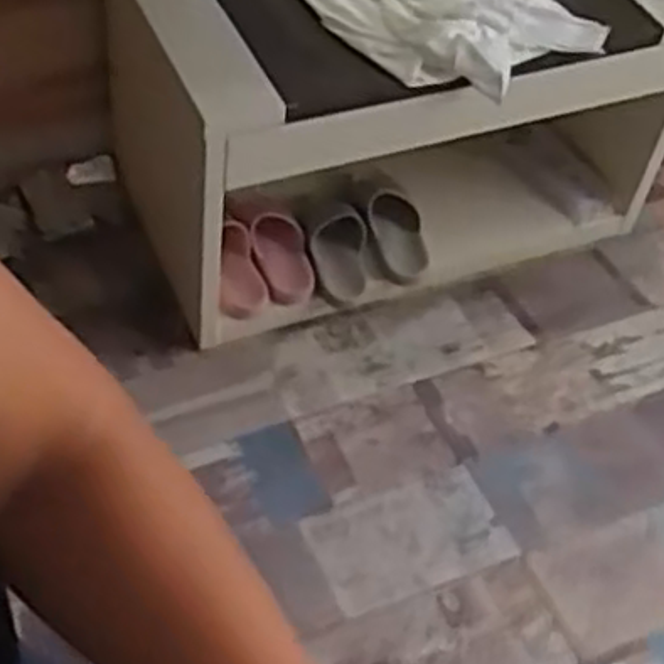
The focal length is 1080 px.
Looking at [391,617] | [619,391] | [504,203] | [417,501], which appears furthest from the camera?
[504,203]

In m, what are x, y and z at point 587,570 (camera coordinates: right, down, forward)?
(0.345, 0.322, 1.513)

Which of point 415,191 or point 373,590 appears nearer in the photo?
point 373,590

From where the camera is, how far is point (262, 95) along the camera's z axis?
1.40 m

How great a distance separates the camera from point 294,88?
1.44 m

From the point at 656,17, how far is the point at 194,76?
2.490ft

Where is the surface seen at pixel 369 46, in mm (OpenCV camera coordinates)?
(52, -393, 1474)

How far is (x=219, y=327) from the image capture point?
1655mm

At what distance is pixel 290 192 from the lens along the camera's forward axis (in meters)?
1.89

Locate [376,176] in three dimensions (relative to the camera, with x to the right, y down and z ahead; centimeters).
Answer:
(7.8, -27.2, 188.0)

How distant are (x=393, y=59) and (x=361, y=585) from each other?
0.72 m

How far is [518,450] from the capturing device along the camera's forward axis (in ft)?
5.42

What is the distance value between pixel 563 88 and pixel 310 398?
0.60 meters

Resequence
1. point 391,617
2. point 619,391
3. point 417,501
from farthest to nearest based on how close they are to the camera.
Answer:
point 619,391, point 417,501, point 391,617

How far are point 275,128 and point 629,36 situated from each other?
58.7 centimetres

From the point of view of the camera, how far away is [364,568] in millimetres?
1512

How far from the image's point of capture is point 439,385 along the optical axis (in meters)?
1.71

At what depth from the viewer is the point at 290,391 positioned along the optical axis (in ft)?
5.40

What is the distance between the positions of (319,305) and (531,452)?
1.297ft

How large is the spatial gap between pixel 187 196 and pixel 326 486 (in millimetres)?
460

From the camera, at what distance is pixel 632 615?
1.49m

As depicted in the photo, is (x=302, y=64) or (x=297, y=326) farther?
(x=297, y=326)

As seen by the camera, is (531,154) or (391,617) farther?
(531,154)
